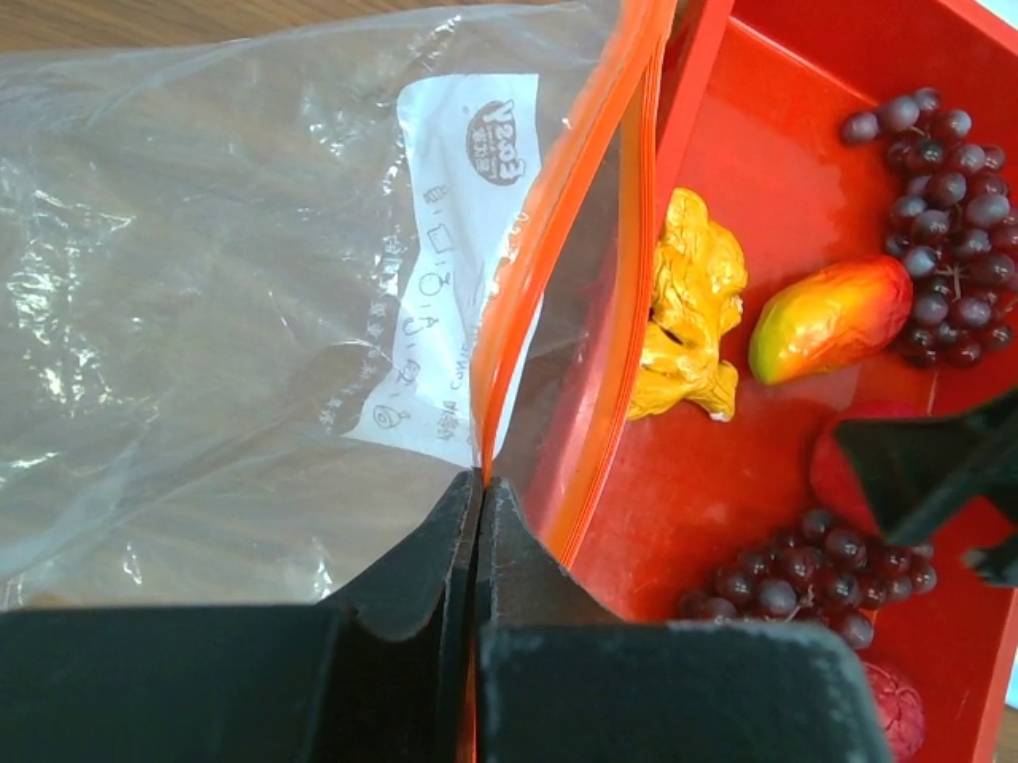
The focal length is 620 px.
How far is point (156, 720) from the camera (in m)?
0.030
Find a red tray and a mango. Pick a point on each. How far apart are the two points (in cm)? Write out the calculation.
Red tray: pixel (697, 488), depth ≈ 36.5 cm
Mango: pixel (843, 313), depth ≈ 33.5 cm
Gap in the image plane ≈ 12.3 cm
Depth gap = 36.5 - 33.5 = 3.0 cm
Distance = √(gap in the image plane² + depth gap²) = √(12.3² + 3.0²) = 12.7 cm
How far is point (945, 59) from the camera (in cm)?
35.5
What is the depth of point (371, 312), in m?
0.328
